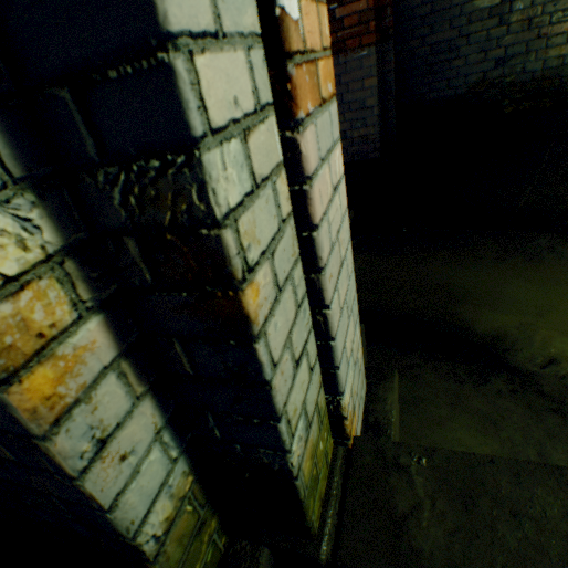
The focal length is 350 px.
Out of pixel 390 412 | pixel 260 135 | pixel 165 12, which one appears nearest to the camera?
pixel 165 12

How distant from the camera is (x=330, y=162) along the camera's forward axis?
82cm

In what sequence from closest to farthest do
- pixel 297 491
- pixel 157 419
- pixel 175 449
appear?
pixel 157 419 → pixel 175 449 → pixel 297 491

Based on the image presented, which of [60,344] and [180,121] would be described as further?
[60,344]

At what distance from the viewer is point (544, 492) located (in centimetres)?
86

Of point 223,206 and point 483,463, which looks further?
point 483,463

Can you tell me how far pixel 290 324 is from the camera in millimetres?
669

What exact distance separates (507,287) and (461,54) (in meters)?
2.85

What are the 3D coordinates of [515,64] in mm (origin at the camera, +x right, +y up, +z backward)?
(2364, 2251, -3920)

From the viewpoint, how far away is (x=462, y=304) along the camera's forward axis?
262 cm

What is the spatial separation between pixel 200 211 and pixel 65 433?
1.14ft

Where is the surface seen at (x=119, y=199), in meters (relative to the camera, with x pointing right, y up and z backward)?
(-0.22, 0.11, -0.45)

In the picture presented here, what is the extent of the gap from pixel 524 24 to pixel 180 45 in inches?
187

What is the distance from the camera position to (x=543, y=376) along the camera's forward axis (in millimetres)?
1842

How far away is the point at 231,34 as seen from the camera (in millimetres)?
452

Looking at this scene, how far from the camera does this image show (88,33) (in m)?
0.35

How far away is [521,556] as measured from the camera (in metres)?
0.77

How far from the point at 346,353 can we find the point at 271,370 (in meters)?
0.45

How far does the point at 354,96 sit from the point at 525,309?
9.17ft

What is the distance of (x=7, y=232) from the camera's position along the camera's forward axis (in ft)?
1.26

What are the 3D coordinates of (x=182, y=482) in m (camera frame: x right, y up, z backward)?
(-0.21, -0.41, -0.70)

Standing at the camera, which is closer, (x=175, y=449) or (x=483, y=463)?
(x=175, y=449)

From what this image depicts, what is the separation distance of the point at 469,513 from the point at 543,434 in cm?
98
